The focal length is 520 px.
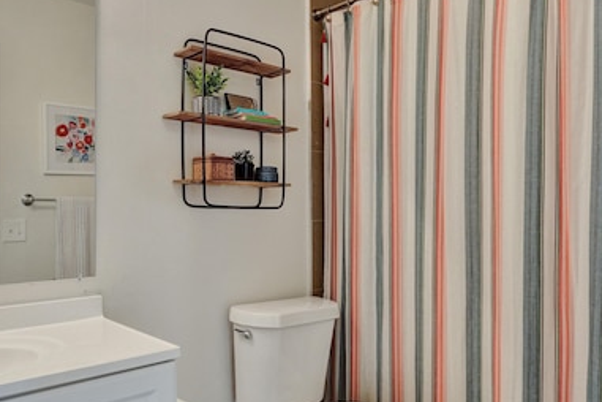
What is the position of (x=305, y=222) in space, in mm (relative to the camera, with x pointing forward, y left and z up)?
(2151, -13, -83)

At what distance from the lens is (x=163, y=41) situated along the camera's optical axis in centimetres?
162

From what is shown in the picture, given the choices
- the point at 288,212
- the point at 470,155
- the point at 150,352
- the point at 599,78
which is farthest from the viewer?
the point at 288,212

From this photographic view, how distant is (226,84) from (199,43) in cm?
18

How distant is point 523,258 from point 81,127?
135 cm

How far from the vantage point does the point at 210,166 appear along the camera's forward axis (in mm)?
1675

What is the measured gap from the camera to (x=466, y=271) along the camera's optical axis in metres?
1.74

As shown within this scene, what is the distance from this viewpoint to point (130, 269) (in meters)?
1.56

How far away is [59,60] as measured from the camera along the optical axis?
1.41 m

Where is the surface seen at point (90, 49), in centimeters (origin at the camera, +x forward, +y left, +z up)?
(145, 62, 44)

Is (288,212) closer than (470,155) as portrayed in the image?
No

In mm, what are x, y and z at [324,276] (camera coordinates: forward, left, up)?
(2173, -89, -301)

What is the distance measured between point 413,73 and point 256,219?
0.77 meters

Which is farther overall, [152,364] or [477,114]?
[477,114]

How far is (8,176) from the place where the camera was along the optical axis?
135 centimetres

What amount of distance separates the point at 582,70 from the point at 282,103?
1.00 metres

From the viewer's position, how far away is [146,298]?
160 centimetres

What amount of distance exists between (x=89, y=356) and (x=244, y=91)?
3.73 ft

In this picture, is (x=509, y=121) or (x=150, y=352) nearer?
(x=150, y=352)

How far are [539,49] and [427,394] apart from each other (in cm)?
116

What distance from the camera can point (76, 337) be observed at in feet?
4.05

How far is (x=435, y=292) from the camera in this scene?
1.82 meters

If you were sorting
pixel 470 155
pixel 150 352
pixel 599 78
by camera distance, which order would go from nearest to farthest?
pixel 150 352 < pixel 599 78 < pixel 470 155
